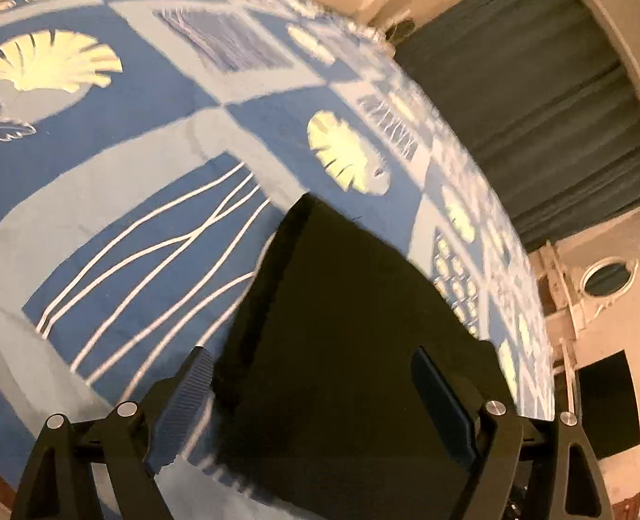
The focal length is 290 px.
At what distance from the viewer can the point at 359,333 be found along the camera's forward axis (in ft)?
0.566

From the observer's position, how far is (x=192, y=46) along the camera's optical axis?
0.210 meters

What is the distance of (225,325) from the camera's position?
133mm

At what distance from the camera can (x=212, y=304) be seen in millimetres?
133

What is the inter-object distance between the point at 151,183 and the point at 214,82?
0.141 m

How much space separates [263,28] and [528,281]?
1390 millimetres

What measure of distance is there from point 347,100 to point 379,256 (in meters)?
0.323

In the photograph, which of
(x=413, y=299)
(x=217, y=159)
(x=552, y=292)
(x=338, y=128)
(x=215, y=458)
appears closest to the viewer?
(x=215, y=458)

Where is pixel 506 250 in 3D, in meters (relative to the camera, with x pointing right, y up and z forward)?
(0.658, 0.039, 0.857)

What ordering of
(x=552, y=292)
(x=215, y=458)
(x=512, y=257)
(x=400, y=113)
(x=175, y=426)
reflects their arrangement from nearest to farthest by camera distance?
(x=175, y=426), (x=215, y=458), (x=400, y=113), (x=512, y=257), (x=552, y=292)

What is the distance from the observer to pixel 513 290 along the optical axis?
0.702 metres

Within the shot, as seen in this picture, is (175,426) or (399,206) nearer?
(175,426)

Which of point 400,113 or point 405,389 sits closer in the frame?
point 405,389

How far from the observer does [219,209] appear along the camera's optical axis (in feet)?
0.526

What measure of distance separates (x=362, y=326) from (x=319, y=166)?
0.517 feet

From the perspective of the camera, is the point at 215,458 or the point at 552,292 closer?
the point at 215,458

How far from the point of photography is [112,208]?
0.113m

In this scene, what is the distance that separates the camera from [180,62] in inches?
7.49

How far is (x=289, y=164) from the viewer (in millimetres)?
229

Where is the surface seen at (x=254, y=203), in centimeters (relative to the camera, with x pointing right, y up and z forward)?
(-4.3, 3.8, 18.2)

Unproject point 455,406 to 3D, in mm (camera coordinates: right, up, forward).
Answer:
(44, -47, 77)

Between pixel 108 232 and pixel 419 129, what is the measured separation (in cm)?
75.1

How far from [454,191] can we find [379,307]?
0.546 meters
